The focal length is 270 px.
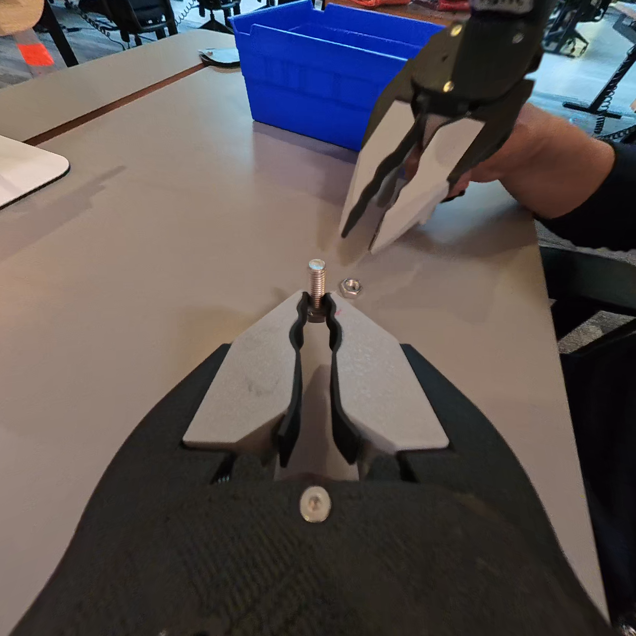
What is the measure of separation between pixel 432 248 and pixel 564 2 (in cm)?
630.1

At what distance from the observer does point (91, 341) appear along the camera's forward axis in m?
0.187

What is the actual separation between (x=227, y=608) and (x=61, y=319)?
23.7cm

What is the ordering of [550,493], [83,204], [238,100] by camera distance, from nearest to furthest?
[550,493] → [83,204] → [238,100]

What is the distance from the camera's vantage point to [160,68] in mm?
493

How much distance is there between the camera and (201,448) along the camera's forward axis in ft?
0.208

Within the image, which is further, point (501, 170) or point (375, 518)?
point (501, 170)

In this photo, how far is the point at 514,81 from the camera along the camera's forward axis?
0.529ft

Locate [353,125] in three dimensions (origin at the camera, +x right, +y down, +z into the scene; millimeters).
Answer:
(46, -247, 343)

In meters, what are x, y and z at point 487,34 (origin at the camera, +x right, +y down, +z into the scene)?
(0.109, -0.181, 0.171)

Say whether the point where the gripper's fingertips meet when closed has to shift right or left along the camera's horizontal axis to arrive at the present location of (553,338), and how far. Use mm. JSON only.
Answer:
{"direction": "right", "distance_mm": 193}

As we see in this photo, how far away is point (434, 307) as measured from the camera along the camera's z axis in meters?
0.227

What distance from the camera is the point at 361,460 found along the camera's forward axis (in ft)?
0.235

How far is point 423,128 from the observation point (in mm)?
206

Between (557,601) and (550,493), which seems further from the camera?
(550,493)

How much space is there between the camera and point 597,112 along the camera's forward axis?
273.2 cm

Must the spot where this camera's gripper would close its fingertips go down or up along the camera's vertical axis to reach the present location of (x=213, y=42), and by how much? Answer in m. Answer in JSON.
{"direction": "up", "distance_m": 0.613}

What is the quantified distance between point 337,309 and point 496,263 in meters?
0.228

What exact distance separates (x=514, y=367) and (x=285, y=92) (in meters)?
0.407

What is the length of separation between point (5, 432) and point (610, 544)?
16.21 inches

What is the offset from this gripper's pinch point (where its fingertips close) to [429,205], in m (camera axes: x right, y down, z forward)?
(0.077, -0.062, 0.030)

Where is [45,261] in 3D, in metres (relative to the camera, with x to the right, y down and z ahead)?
(-0.227, -0.047, 0.222)

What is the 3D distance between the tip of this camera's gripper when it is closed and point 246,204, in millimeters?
188

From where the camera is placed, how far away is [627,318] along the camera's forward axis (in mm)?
1240

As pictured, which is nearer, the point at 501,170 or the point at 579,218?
the point at 501,170

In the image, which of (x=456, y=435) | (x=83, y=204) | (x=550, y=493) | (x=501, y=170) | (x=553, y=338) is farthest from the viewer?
(x=83, y=204)

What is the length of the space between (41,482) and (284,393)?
6.45 inches
